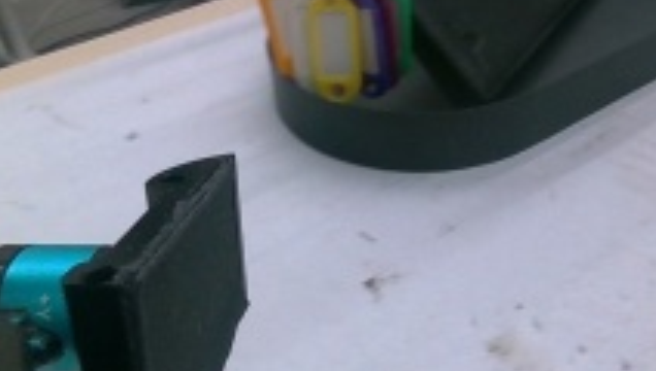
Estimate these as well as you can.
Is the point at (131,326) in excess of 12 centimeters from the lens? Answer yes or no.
no
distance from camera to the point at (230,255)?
10.0 centimeters
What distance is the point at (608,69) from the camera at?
29.9 centimeters
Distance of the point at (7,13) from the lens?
167.3 centimeters
